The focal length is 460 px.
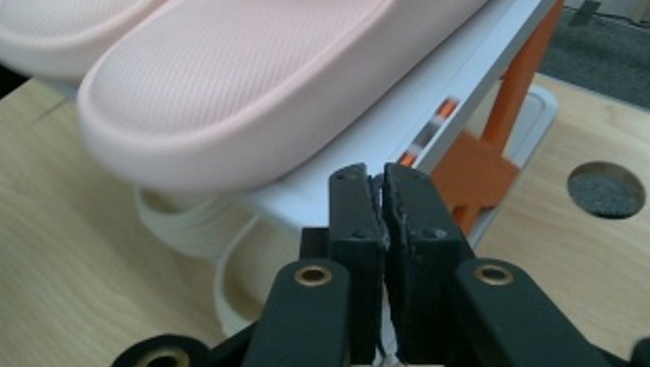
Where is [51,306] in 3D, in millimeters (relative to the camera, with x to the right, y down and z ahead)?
(-200, 91, 341)

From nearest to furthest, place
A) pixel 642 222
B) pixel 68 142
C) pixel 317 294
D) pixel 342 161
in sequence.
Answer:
pixel 317 294, pixel 342 161, pixel 642 222, pixel 68 142

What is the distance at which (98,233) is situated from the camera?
37.3cm

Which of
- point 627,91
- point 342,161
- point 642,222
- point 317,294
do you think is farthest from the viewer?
point 627,91

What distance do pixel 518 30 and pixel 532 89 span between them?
0.709 ft

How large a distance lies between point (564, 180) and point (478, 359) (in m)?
0.30

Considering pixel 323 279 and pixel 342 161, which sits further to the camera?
pixel 342 161

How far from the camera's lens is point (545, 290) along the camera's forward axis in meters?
0.28

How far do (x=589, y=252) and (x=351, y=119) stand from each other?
0.22 meters

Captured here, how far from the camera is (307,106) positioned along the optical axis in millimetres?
142

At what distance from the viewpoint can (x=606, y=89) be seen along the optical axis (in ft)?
3.91

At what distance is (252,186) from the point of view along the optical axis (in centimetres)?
14.6

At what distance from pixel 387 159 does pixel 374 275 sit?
7.2cm

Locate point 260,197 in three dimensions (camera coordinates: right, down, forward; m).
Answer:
(-0.020, 0.004, 0.147)

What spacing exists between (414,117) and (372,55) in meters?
0.03

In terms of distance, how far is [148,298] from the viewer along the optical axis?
33.1 cm

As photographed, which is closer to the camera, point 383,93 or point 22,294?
point 383,93

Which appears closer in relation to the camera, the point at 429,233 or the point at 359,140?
the point at 429,233

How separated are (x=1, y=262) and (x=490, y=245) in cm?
37.8

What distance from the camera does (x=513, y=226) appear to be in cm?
31.2

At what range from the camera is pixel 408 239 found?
78 millimetres

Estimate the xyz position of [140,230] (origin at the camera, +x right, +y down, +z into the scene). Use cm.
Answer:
(-14.6, 3.8, 36.8)

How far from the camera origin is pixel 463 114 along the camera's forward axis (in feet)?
0.52
